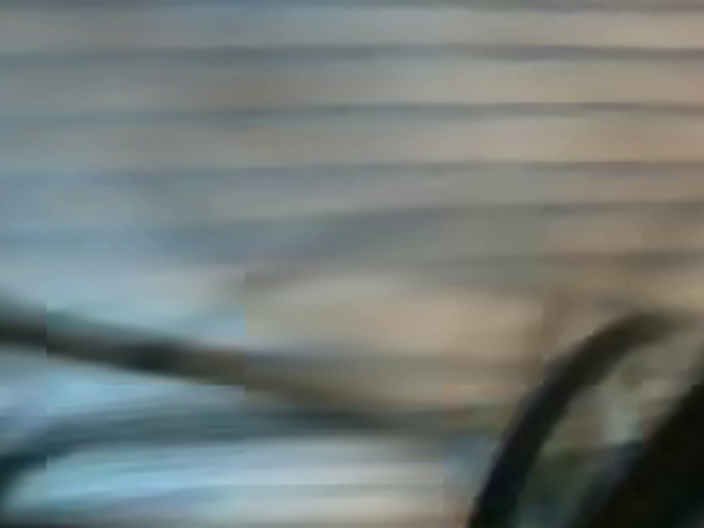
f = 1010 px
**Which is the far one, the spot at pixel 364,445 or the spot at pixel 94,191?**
spot at pixel 364,445

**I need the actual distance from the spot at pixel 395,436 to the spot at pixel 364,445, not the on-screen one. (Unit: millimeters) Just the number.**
5

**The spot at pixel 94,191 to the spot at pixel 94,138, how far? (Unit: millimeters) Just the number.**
6

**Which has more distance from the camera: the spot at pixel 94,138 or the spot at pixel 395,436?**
spot at pixel 395,436

